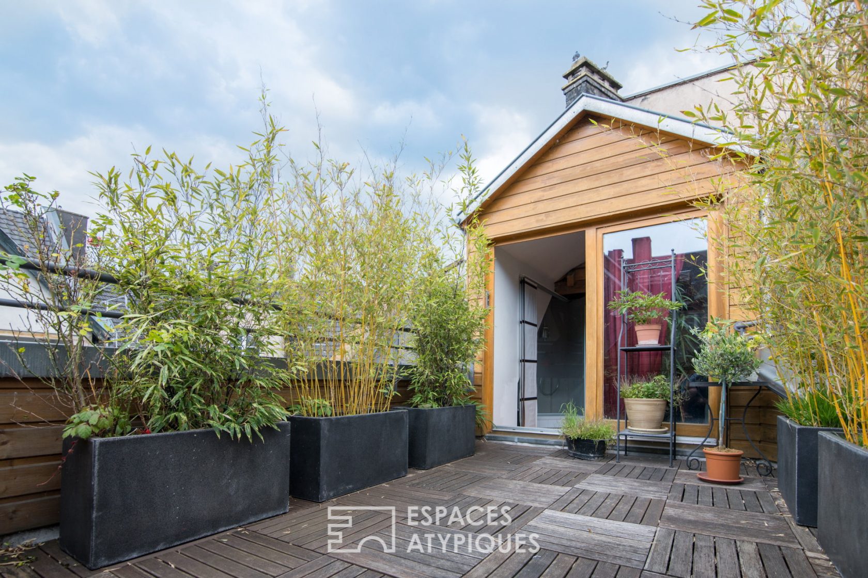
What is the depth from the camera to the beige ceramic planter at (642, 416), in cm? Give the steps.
Opposite edges: (625, 407), (666, 407)
Physical size parallel to the image plane ≈ 31.8 cm
Size in the image = 666 − 625 = 41 px
Focal length ≈ 470 px
Distance = focal length × physical size / size in the image = 470 × 31.8 / 41 = 364.5 cm
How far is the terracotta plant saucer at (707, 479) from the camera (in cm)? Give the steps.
Opposite edges: (696, 475), (742, 482)
Physical size parallel to the image plane ≈ 28.9 cm
Size in the image = √((742 − 696)² + (482 − 475)²) = 47 px
Distance = focal length × physical size / size in the image = 470 × 28.9 / 47 = 289.0 cm
